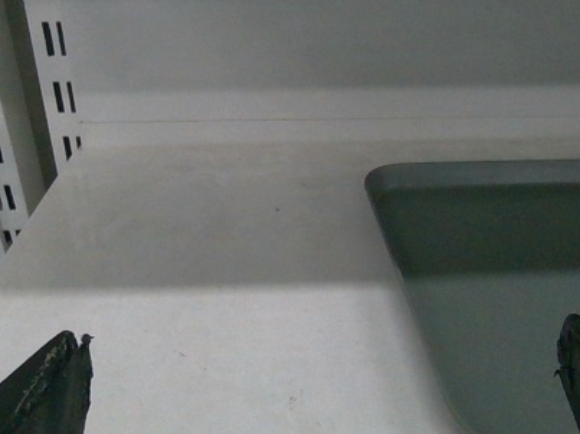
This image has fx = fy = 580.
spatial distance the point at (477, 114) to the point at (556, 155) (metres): 0.076
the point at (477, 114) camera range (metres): 0.527
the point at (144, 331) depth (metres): 0.308
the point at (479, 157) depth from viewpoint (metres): 0.503
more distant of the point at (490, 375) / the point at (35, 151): point at (35, 151)
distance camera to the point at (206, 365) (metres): 0.286
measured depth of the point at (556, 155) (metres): 0.509
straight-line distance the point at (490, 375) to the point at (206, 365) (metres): 0.135
